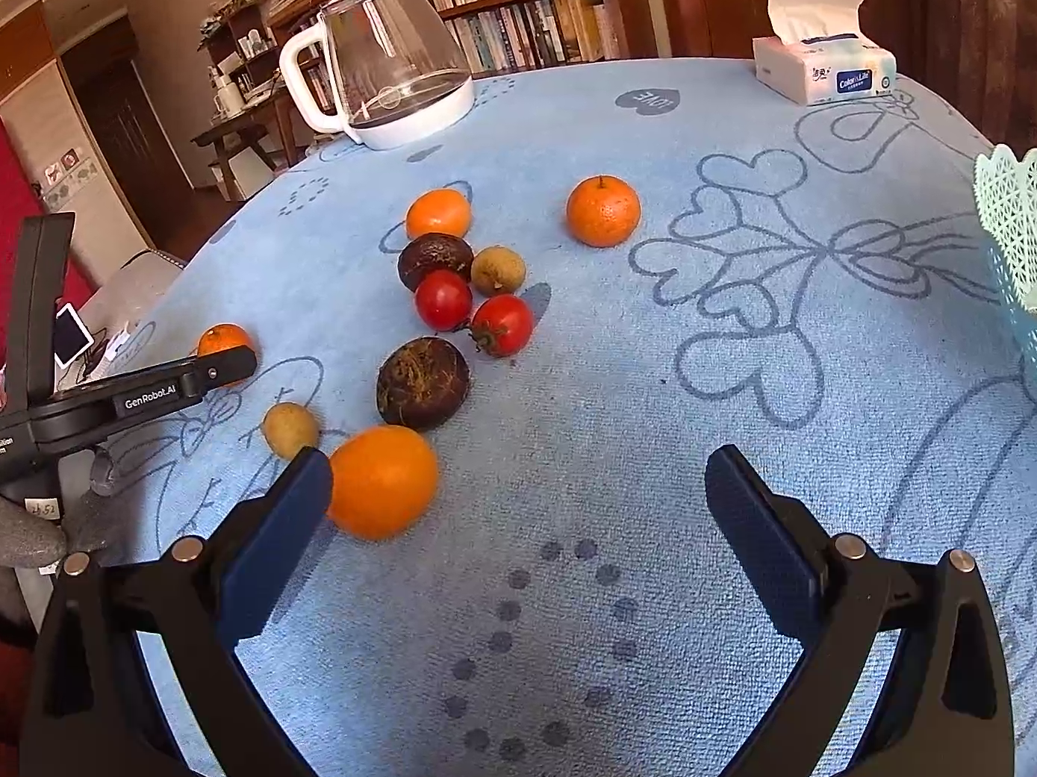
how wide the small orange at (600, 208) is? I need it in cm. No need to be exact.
4 cm.
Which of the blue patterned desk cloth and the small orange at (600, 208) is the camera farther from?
The small orange.
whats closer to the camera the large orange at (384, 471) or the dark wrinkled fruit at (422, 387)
The large orange.
